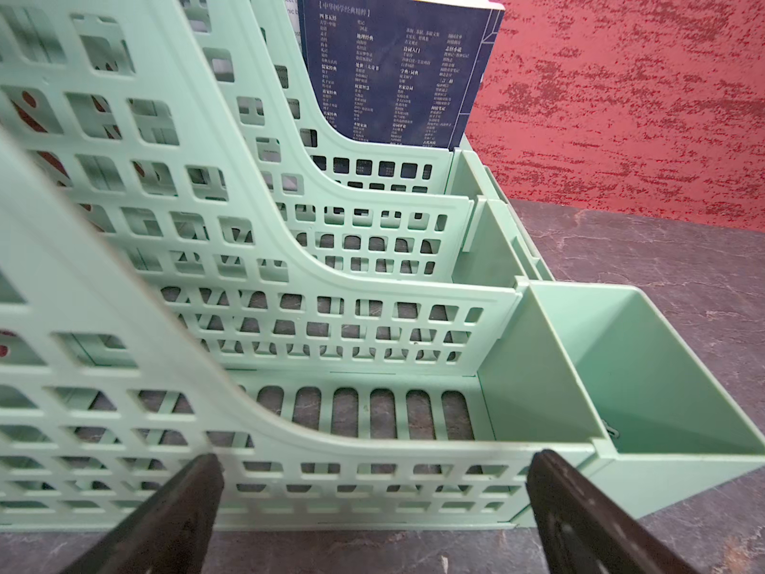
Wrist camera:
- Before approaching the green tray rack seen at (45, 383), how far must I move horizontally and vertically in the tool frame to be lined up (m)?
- It's 0.092m left and 0.025m up in the gripper's frame.
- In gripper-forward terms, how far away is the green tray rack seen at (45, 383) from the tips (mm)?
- Approx. 6mm.
